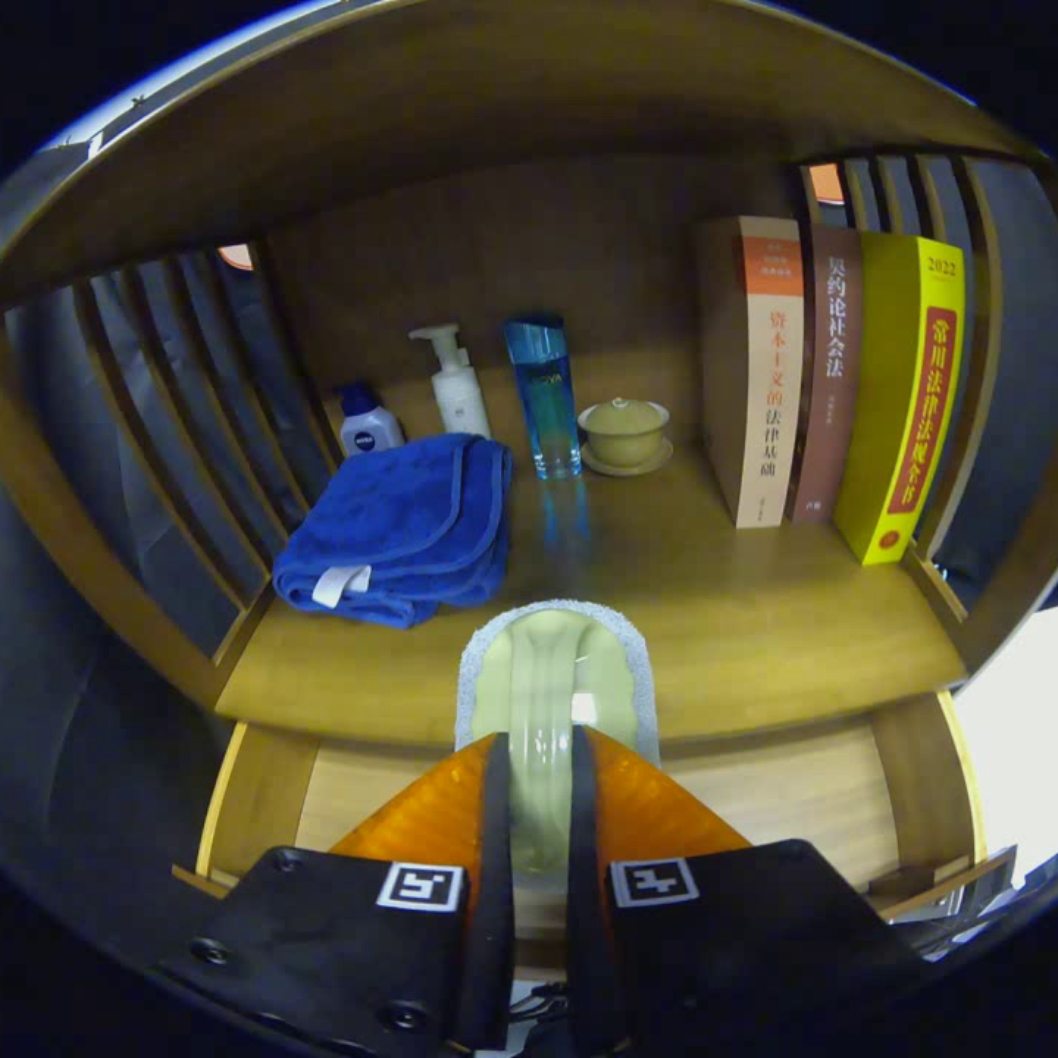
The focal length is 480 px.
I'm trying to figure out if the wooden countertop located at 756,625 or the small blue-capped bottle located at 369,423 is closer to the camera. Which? wooden countertop
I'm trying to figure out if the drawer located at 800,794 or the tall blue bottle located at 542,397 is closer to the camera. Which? drawer
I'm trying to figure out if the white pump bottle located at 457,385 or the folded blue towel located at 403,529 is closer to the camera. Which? folded blue towel
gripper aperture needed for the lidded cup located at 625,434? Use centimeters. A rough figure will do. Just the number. 7
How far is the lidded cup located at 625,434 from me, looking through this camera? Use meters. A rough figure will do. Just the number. 0.41
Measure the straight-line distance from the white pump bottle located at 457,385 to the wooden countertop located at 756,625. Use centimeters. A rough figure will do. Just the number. 36
